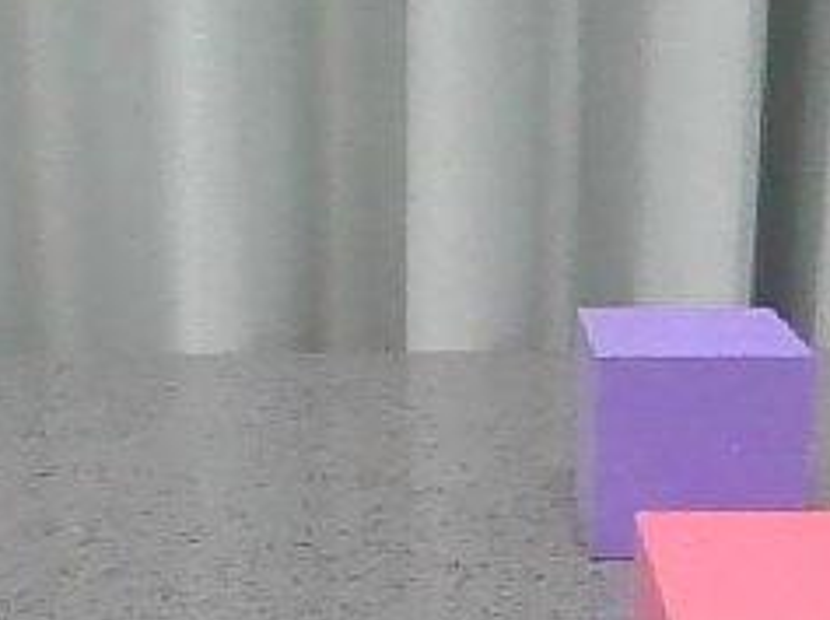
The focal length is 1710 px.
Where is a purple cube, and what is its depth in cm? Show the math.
Pixel: (695, 397)
Endpoints: (579, 432), (810, 432)
Size in pixels = 810 - 579 = 231 px
Actual size ≈ 6.4 cm
Depth = focal length * actual size / size in pixels = 1710 * 6.4 / 231 = 47.4 cm
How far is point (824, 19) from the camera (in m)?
0.712
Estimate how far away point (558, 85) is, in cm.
71.6
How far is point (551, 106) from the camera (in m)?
0.717
